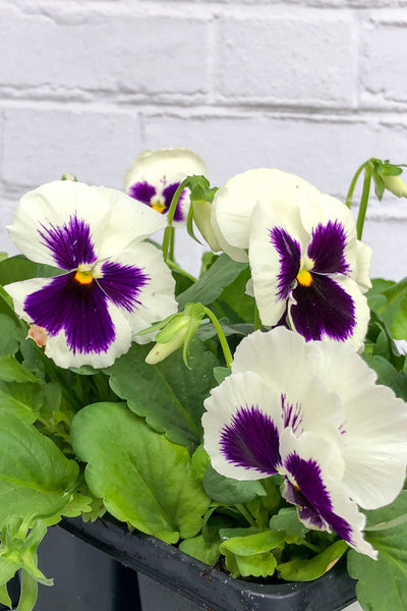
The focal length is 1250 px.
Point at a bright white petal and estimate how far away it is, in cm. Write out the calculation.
Location: (324, 489)
Edge pixels: (286, 430), (373, 558)
Size in the image = √((373 − 286)² + (558 − 430)²) = 155 px
Physical size ≈ 4.9 cm
Distance = focal length × physical size / size in the image = 1250 × 4.9 / 155 = 39.5 cm
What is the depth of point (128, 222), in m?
0.48
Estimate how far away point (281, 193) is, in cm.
45.9
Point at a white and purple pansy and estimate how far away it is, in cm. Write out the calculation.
Location: (91, 272)
Edge pixels: (70, 182), (109, 364)
Size in the image = √((109 − 70)² + (364 − 182)²) = 186 px
Physical size ≈ 7.1 cm
Distance = focal length × physical size / size in the image = 1250 × 7.1 / 186 = 47.7 cm
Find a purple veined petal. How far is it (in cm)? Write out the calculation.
Location: (243, 428)
Edge pixels: (241, 373), (245, 479)
Size in the image = √((245 − 241)² + (479 − 373)²) = 106 px
Physical size ≈ 3.6 cm
Distance = focal length × physical size / size in the image = 1250 × 3.6 / 106 = 42.5 cm
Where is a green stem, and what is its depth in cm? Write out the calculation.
Location: (364, 199)
Edge pixels: (358, 238), (369, 161)
Size in the image = √((369 − 358)² + (238 − 161)²) = 78 px
Physical size ≈ 3.3 cm
Distance = focal length × physical size / size in the image = 1250 × 3.3 / 78 = 52.9 cm
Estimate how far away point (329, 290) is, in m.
0.47
